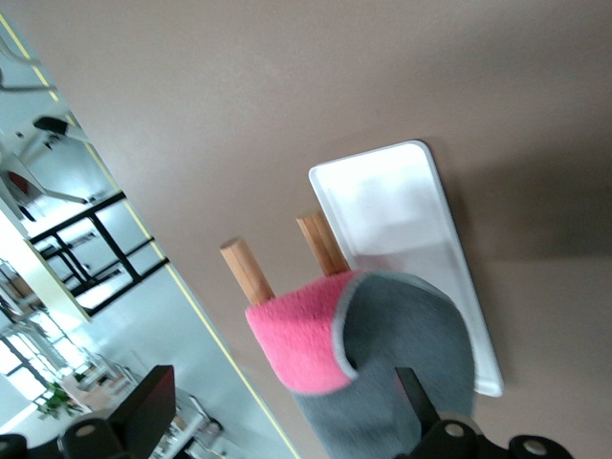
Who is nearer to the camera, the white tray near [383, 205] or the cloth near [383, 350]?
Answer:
the cloth
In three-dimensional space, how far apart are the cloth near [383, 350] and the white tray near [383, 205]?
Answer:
10.9 centimeters
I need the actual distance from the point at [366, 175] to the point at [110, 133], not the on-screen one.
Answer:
35.9 centimeters
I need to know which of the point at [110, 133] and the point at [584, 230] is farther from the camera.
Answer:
the point at [110, 133]
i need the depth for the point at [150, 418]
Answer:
12.7 centimeters
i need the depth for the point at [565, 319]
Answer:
24.3 centimeters
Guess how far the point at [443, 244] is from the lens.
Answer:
26.3 centimeters
